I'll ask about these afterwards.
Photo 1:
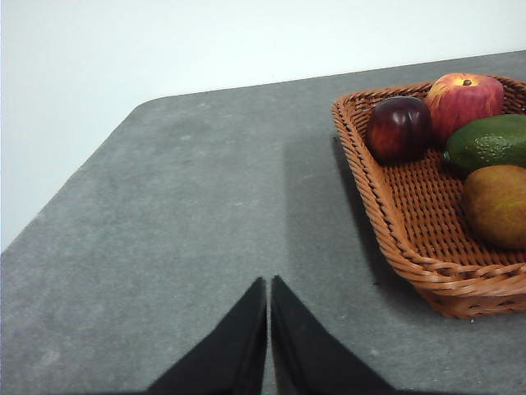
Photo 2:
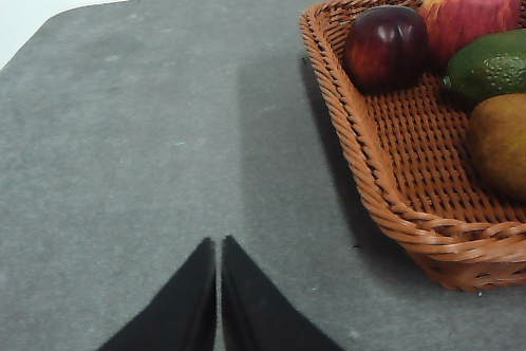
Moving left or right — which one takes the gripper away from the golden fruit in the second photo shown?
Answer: left
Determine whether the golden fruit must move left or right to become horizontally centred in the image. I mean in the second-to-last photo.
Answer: left
